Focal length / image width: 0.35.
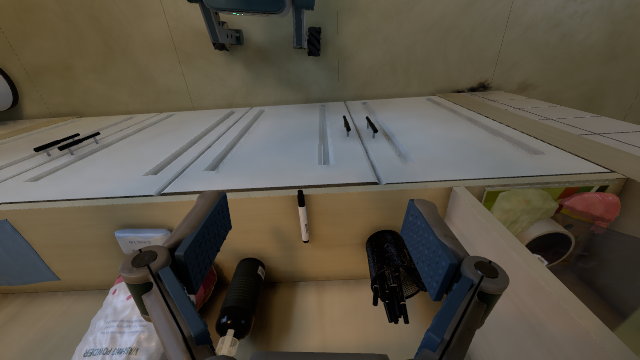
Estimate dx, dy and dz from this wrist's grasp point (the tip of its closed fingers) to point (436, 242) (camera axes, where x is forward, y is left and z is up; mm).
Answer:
(-33, -50, -8)

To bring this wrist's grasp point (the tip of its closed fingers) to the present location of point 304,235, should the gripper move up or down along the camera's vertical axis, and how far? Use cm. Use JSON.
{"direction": "down", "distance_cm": 9.2}

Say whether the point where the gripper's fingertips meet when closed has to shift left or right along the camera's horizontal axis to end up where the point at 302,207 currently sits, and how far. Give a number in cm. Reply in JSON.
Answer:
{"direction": "left", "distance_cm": 3.1}

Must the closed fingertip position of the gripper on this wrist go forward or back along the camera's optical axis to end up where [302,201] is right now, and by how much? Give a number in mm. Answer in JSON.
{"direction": "forward", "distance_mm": 309}

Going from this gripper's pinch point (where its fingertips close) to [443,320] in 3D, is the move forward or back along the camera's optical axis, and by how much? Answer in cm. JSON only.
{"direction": "back", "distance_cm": 6.3}

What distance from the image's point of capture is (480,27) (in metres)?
1.046

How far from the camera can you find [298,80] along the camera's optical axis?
1.149 m

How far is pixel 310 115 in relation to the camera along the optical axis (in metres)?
0.954

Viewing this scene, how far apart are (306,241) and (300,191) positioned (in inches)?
4.60

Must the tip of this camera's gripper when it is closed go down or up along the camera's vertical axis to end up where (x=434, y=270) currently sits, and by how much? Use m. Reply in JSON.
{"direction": "down", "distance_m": 0.020}

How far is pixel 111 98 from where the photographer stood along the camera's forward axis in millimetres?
1187

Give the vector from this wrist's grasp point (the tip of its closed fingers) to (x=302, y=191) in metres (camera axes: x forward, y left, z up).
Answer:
(0.304, 0.030, -0.003)

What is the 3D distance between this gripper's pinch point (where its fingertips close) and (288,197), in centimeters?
32.6

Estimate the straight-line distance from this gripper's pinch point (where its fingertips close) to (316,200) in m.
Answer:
0.325

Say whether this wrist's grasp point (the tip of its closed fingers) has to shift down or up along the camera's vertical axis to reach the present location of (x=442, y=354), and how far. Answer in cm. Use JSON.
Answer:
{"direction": "down", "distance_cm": 3.1}

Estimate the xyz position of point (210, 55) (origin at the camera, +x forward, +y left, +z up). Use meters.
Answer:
(1.097, 0.494, 0.562)

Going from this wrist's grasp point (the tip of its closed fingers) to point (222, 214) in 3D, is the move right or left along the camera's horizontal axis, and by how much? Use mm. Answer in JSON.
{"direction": "left", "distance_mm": 49}

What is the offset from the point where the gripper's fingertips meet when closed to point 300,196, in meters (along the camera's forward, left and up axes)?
(0.305, 0.034, -0.012)
